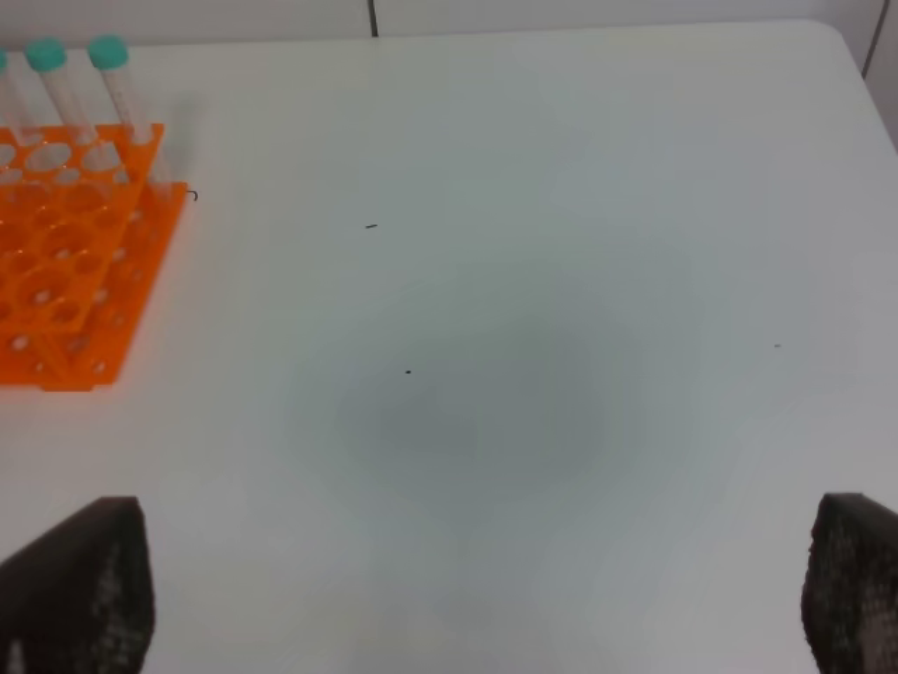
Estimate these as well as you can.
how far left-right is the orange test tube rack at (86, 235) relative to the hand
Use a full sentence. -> Seen from the wrist camera, the orange test tube rack at (86, 235) is offset from the fingertips by 20.9cm left.
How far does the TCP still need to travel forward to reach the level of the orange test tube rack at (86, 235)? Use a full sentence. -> Only counting the approach direction, the orange test tube rack at (86, 235) is forward of the fingertip plane by 37.6cm.
